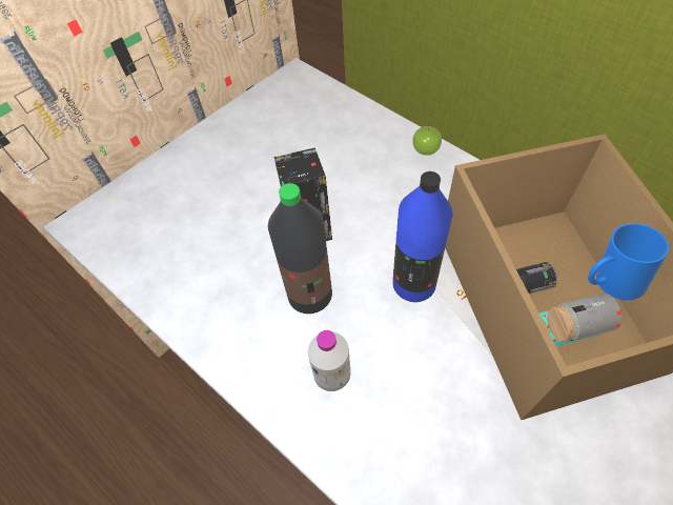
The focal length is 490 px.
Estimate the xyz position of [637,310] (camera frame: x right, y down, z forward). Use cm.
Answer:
(56.6, 11.0, 88.9)

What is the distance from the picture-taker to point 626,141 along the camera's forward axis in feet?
3.619

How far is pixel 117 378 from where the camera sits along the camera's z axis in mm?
1685

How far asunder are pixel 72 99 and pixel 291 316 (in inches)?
23.55

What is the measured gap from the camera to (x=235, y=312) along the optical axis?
97.4 cm

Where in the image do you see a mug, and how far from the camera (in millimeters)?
[626, 270], 754 millimeters

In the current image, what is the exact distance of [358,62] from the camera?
1.576m

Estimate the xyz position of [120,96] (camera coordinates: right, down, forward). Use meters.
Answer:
(-0.450, -0.327, 1.077)

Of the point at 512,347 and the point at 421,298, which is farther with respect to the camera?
the point at 421,298

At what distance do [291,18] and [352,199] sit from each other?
1.821ft

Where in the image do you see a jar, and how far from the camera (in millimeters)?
[585, 318], 779 millimeters

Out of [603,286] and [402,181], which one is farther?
[402,181]

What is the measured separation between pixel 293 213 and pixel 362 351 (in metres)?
0.316

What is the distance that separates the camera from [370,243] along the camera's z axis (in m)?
1.046

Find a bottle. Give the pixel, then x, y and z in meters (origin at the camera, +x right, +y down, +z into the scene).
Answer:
(421, 239), at (0.136, -0.021, 0.785)

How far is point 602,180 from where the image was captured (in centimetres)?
90.9

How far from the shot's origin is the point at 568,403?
81.7 centimetres

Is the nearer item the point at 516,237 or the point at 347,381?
the point at 347,381

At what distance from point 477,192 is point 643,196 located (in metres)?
0.281

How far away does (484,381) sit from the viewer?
2.850ft
